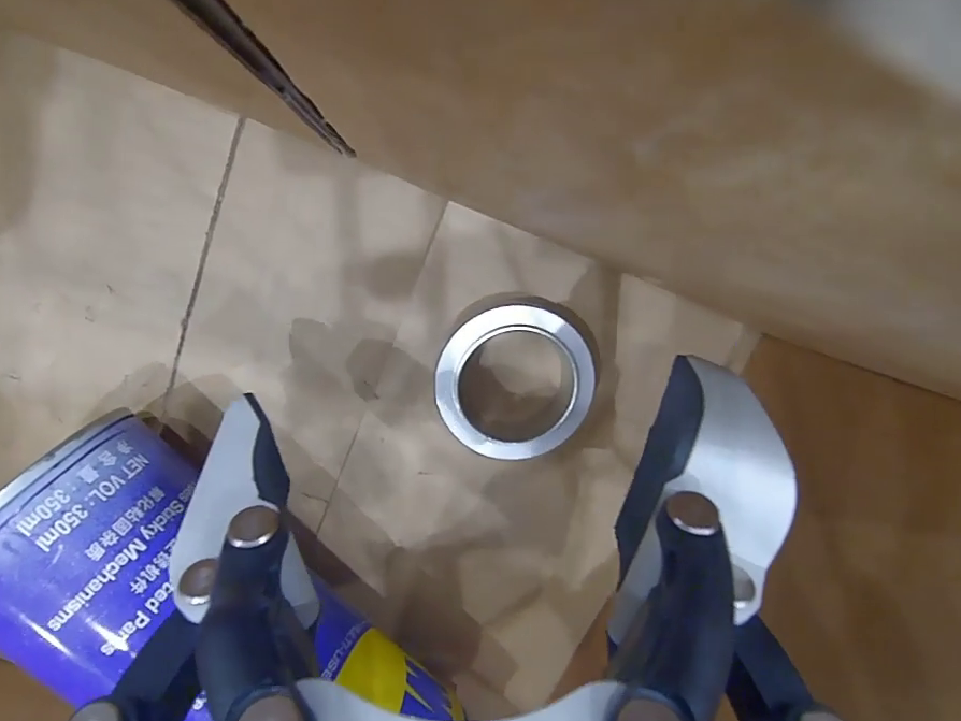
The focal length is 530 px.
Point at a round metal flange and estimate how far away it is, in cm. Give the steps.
Pixel: (542, 321)
Edge pixels: (434, 381), (596, 381)
Apparent size = 596 − 434 = 162 px
Real size ≈ 5.5 cm
Distance from the camera = focal length × real size / apparent size = 530 × 5.5 / 162 = 18.0 cm
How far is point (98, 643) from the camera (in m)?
0.124
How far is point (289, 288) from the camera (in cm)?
17.1
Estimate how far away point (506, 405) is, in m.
0.190
